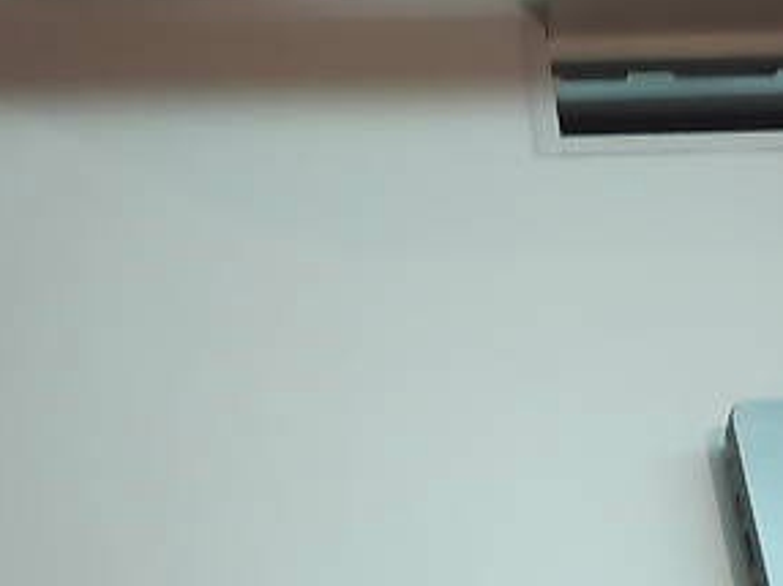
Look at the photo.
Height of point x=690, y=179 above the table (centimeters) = 0
